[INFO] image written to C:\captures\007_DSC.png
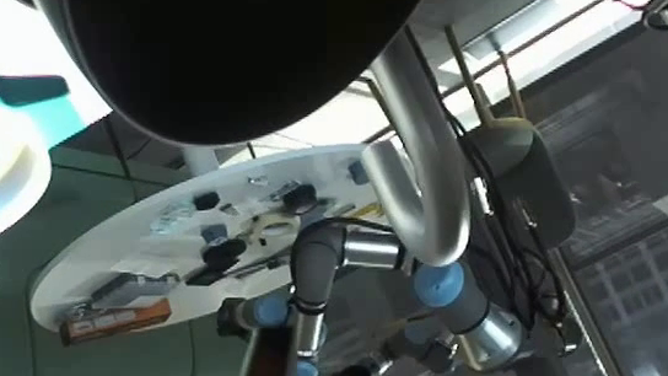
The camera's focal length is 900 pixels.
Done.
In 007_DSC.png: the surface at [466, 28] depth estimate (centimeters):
354
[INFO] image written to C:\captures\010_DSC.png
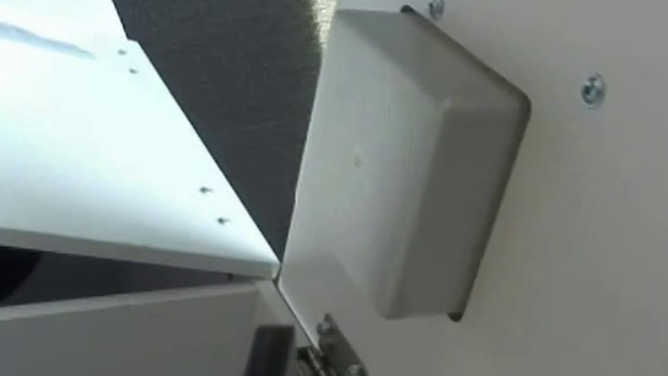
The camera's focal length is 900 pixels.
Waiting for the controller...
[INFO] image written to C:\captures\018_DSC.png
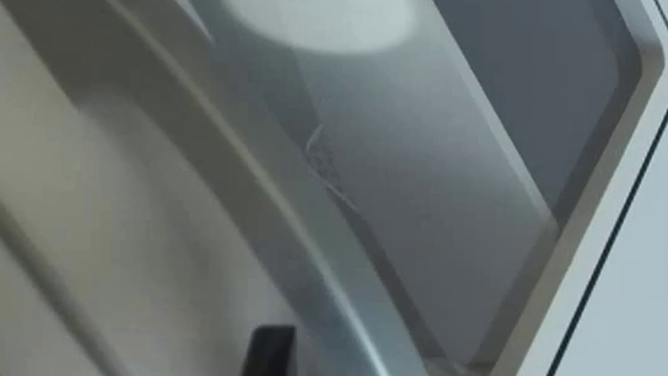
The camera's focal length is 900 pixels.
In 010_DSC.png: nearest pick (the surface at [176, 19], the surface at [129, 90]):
surface at [129, 90]
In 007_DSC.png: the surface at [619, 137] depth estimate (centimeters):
378
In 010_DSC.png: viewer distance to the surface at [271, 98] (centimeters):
169
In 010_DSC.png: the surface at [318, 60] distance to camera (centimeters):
169
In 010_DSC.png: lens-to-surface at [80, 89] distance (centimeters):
55
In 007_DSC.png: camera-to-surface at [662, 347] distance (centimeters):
358
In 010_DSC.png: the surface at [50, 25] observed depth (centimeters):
65
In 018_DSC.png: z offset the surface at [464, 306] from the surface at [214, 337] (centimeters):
7
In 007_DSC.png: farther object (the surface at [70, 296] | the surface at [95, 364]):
surface at [95, 364]
